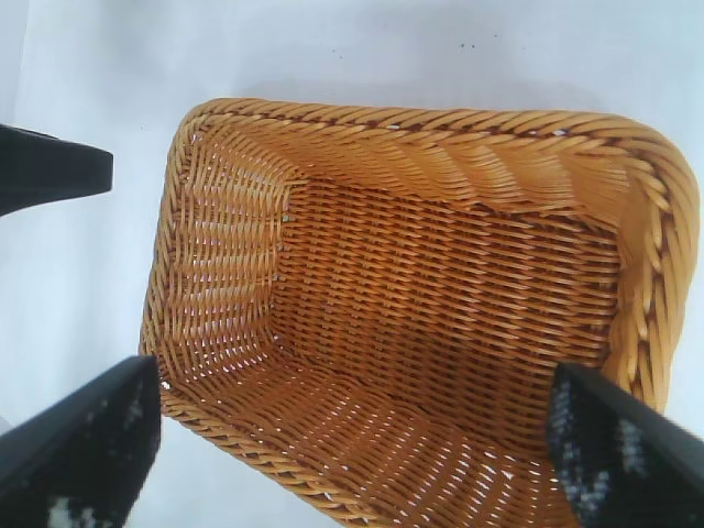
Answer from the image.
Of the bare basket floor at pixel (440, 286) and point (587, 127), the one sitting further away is the bare basket floor at pixel (440, 286).
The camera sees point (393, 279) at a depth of 33.3 cm.
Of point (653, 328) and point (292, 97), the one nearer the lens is point (653, 328).
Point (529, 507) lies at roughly 25.7 cm from the camera.
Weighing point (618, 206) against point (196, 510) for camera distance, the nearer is point (618, 206).
